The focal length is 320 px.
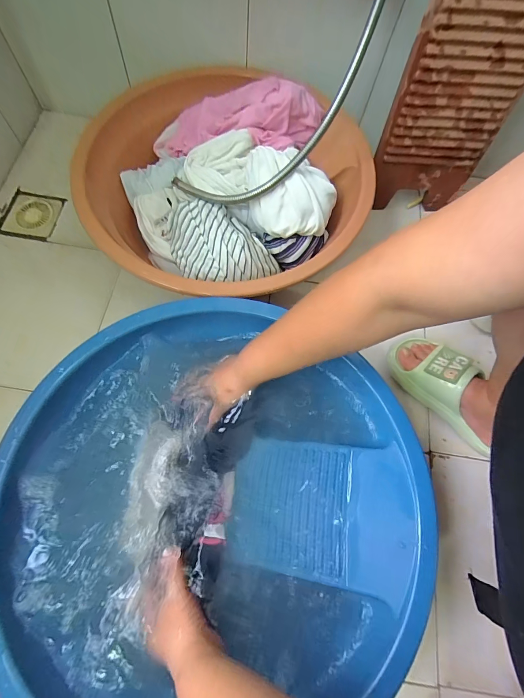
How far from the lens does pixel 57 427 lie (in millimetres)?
393

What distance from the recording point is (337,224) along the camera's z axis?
578 millimetres

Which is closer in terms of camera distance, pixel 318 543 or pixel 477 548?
pixel 318 543

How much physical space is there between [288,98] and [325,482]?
0.580 m

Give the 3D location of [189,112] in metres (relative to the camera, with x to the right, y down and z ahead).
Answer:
(-0.139, -0.447, 0.619)

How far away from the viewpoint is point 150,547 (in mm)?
351

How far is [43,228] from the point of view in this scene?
667 mm

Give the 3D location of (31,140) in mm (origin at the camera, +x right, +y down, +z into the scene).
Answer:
(-544, -489, 762)

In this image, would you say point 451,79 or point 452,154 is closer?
point 451,79

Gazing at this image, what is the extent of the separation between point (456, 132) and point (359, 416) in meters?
0.546

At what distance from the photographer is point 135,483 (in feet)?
1.279

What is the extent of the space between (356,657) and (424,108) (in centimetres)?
77.7

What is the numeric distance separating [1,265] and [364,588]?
800 millimetres

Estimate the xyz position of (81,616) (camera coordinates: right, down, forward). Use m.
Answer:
(-0.191, 0.284, 0.328)

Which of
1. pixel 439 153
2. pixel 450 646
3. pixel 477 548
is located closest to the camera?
pixel 450 646

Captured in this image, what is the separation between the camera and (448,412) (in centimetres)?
53.4

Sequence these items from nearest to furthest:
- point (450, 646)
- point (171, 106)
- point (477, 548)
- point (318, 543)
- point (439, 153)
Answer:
point (318, 543) < point (450, 646) < point (477, 548) < point (439, 153) < point (171, 106)

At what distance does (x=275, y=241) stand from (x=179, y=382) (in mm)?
293

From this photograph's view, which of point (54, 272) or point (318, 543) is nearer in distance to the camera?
point (318, 543)

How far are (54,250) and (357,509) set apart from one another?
2.346 ft

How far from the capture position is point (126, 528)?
1.202 feet

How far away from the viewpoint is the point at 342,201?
581mm

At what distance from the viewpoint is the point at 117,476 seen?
39.2 centimetres
